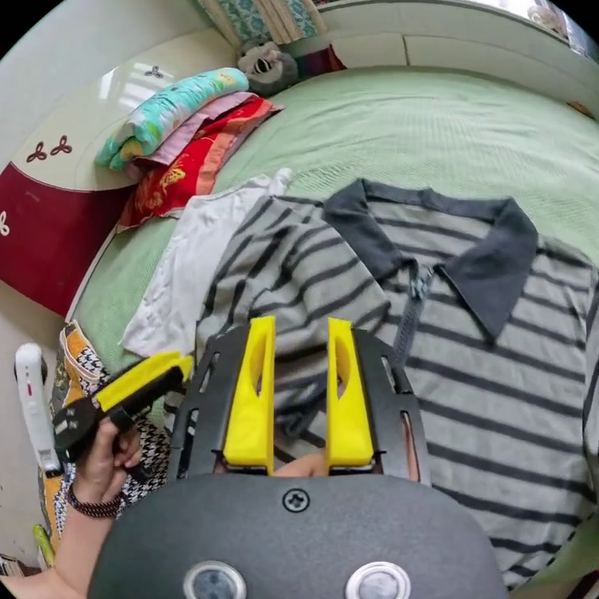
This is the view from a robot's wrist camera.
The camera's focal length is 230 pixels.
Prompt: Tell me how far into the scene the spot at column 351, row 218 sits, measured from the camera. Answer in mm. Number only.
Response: 268

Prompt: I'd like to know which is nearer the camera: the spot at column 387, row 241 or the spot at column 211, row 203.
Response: spot at column 387, row 241

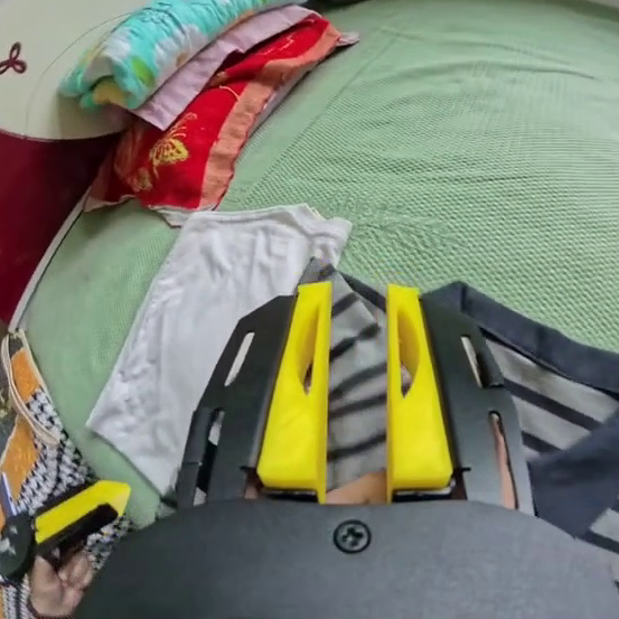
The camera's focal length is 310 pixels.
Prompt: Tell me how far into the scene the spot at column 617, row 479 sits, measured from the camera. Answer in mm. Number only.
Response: 144

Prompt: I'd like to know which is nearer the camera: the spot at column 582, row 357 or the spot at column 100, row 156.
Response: spot at column 582, row 357

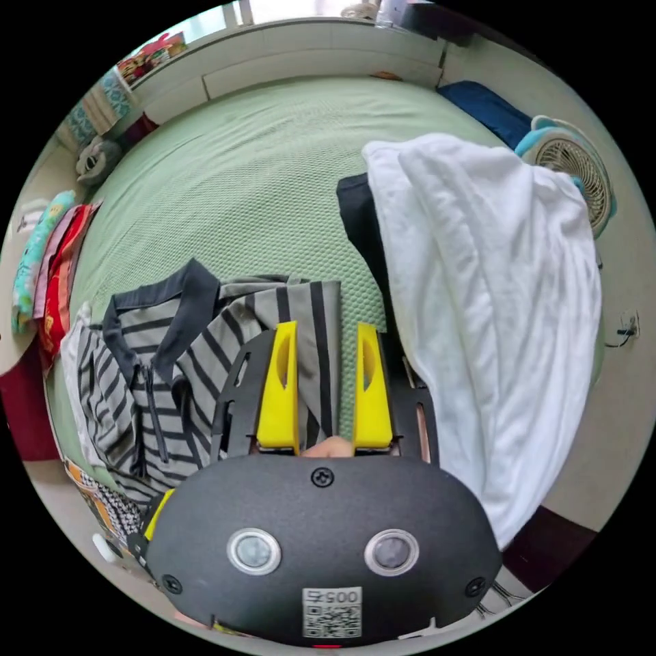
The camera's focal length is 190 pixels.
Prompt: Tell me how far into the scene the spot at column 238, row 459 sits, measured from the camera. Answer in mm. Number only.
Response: 47

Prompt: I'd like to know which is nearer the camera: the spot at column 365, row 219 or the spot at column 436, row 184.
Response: spot at column 436, row 184

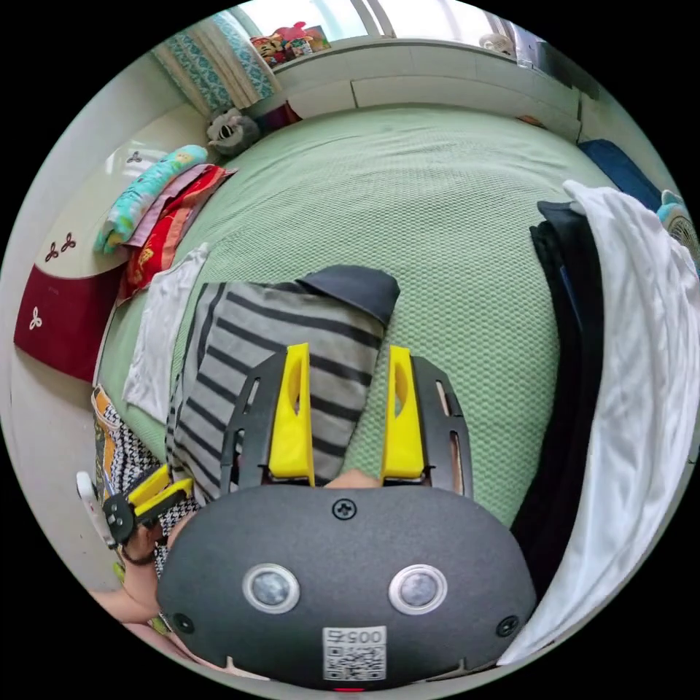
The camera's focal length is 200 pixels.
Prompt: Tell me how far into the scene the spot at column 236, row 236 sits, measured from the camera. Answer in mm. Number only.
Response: 324

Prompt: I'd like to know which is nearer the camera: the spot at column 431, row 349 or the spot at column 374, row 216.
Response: spot at column 431, row 349

